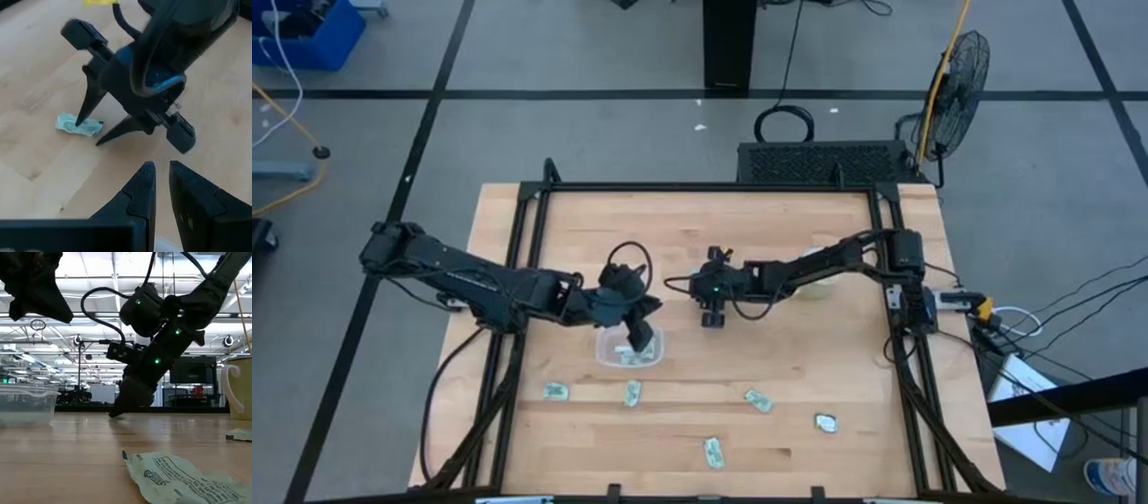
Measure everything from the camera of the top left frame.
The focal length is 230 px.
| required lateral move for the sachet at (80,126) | left |
